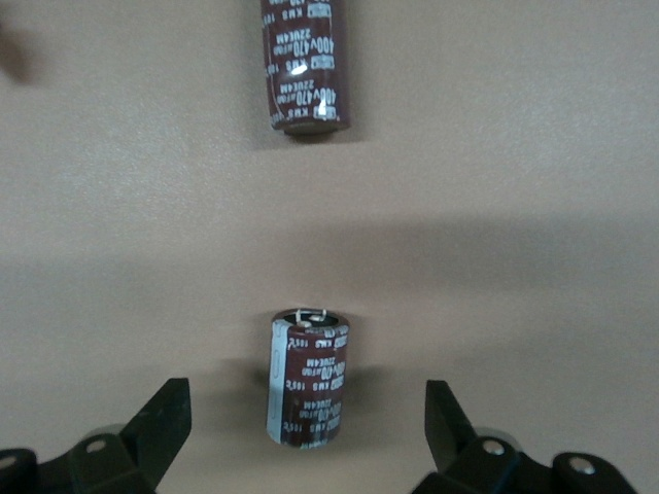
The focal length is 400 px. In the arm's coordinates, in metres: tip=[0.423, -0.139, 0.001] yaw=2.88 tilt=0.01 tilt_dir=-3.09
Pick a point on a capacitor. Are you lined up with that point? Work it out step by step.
Capacitor: at (310, 337)
Where the gripper would land: (307, 402)
Error right in the picture ≈ 0.003 m
Error up in the picture ≈ 0.033 m
Picture right, in the arm's axes = (cos(yaw), sin(yaw)) = (cos(2.88), sin(2.88)) = (-0.966, 0.259)
Picture up, in the arm's axes = (-sin(yaw), cos(yaw)) = (-0.259, -0.966)
Move = error right · picture right + error up · picture up = 0.003 · (-0.966, 0.259) + 0.033 · (-0.259, -0.966) = (-0.011, -0.031) m
Target = tip + move = (0.423, -0.139) + (-0.011, -0.031) = (0.412, -0.170) m
Distance to move = √((-0.011)² + (-0.031)²) = 0.033 m
Lined up (within 0.02 m)? 0.033 ≥ 0.02, so no
